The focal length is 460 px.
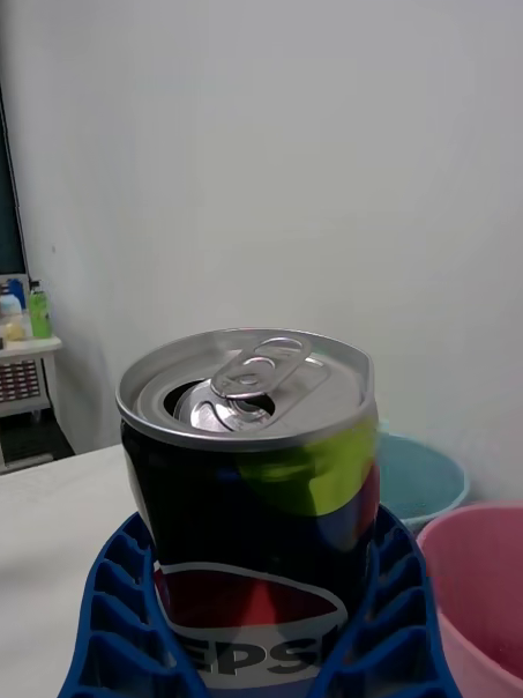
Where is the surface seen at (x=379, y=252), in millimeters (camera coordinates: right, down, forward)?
(120, -98, 468)

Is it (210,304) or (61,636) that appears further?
(210,304)

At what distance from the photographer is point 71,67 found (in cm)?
133.6

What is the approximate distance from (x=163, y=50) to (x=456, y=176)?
677 mm

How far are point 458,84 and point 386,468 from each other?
0.349 meters

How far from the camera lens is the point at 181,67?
0.766 meters

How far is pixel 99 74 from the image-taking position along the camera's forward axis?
3.720ft

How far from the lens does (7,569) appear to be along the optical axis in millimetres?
599

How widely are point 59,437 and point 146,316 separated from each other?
6.667 feet

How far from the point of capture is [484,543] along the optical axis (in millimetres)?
326

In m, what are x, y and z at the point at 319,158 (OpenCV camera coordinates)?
(0.066, -0.217, 0.522)

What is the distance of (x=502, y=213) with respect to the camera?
0.356m

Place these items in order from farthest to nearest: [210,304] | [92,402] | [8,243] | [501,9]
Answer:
1. [8,243]
2. [92,402]
3. [210,304]
4. [501,9]

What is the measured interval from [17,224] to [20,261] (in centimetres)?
24.7

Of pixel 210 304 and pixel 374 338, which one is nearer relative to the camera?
pixel 374 338

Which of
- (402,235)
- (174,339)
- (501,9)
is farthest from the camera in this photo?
(174,339)

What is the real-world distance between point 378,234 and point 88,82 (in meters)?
1.135

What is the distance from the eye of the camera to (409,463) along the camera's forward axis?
444 mm

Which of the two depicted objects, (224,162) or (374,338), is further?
(224,162)

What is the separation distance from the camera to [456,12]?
0.363 metres

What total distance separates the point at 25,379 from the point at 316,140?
3.122 meters

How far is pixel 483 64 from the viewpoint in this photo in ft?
1.152

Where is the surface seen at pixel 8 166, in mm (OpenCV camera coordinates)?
(-1628, -1172, 2894)
